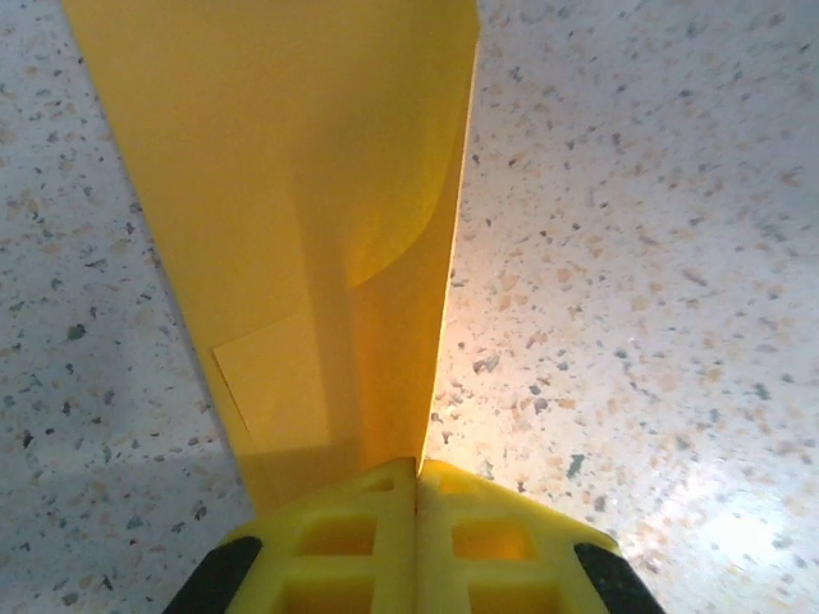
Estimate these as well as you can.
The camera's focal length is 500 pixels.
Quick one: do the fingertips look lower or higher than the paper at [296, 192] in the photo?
Lower.
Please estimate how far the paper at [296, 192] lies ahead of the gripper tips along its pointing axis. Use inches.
Approximately 1.9 in.
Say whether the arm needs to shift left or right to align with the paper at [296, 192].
Left.
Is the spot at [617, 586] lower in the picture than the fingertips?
Yes.
